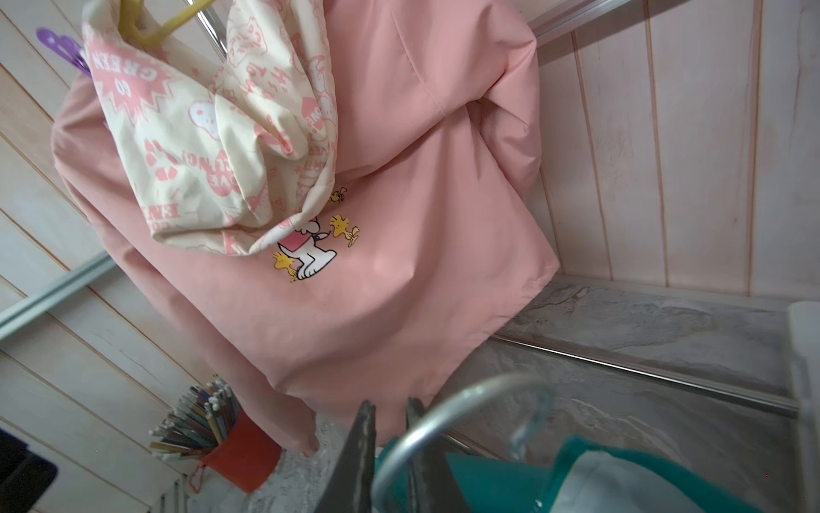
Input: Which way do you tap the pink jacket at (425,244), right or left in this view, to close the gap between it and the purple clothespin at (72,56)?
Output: left
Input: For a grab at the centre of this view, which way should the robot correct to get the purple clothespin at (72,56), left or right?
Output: left
